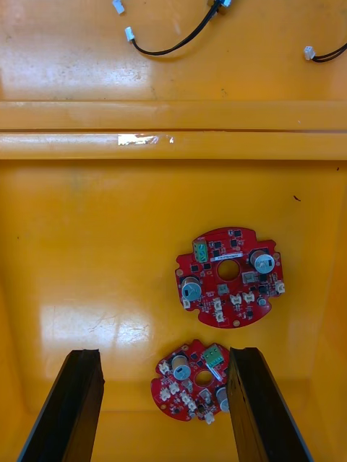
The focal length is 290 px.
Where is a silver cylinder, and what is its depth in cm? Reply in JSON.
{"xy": [180, 366], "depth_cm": 25.8}
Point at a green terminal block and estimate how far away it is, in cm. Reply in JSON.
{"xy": [200, 249], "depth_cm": 23.8}
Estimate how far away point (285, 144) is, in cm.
15.9
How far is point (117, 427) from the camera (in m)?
0.297
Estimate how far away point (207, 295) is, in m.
0.248
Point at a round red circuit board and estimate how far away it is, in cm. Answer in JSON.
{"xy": [199, 279], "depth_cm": 24.6}
